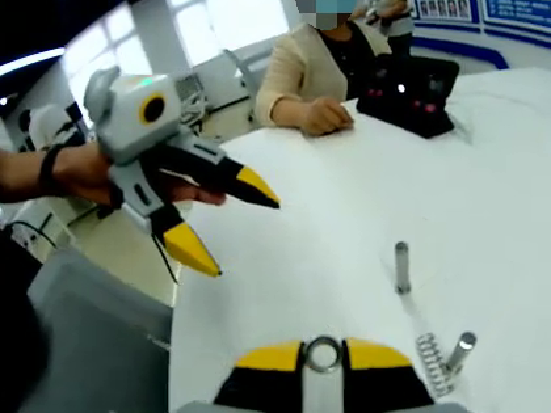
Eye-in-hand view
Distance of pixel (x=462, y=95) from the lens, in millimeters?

Roughly 502 mm.

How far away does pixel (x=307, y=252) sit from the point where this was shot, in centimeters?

Pixel (x=307, y=252) sits about 30.1 cm away.

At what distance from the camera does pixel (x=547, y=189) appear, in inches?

Pixel (x=547, y=189) sits about 8.7 in away.

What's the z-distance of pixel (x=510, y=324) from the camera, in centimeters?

About 14.7 cm from the camera.

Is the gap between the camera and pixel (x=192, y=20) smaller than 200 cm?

nope

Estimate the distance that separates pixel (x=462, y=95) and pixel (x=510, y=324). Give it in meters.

Roughly 0.567 m in a straight line.

